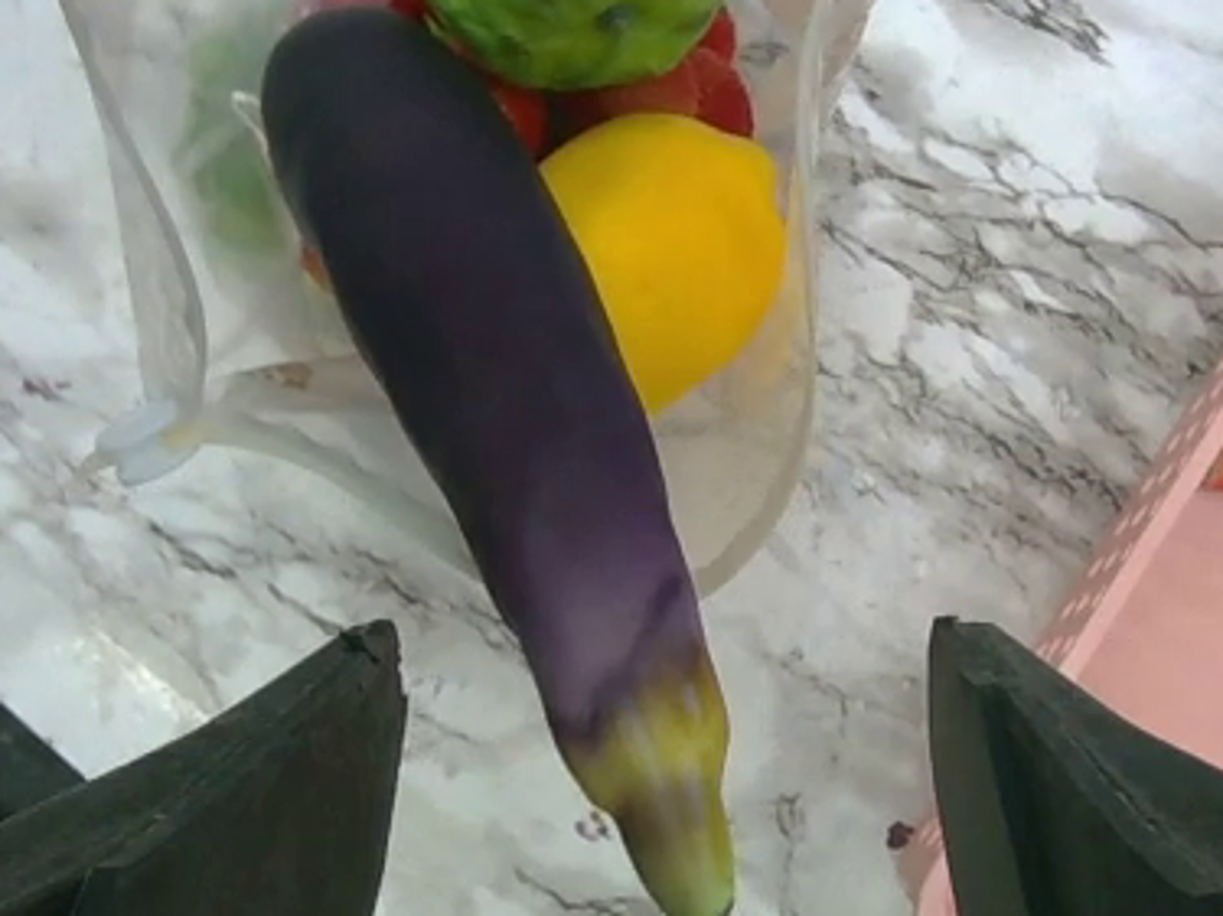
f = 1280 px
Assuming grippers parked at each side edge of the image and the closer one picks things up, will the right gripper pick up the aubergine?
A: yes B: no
B
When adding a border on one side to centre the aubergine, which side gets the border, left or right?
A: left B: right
A
